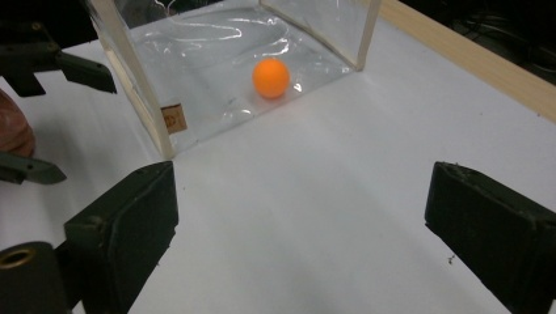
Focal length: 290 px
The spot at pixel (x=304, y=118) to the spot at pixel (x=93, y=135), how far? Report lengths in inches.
Around 8.5 inches.
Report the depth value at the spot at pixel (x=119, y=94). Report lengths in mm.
The depth is 322 millimetres.
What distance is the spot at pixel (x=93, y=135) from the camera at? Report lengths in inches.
The depth is 11.3 inches.
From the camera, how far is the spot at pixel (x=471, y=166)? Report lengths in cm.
Its depth is about 26.4 centimetres.
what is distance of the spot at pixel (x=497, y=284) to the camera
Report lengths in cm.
Looks like 6.8 centimetres.
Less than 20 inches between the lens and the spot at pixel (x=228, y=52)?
yes
